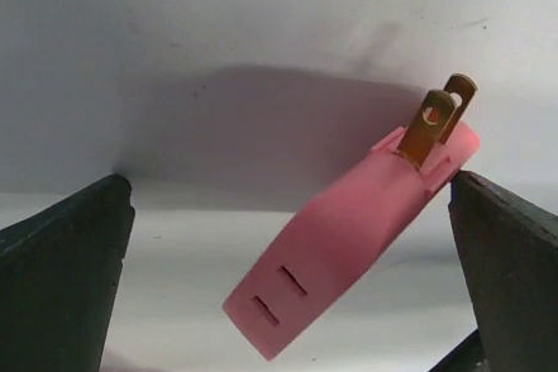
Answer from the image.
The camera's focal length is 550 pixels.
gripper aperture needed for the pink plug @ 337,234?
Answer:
18 millimetres
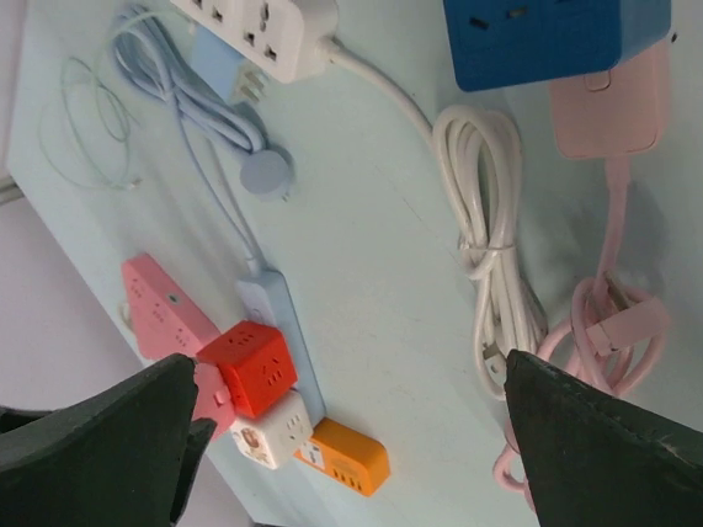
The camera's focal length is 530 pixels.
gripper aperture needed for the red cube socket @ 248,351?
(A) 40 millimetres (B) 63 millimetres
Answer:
B
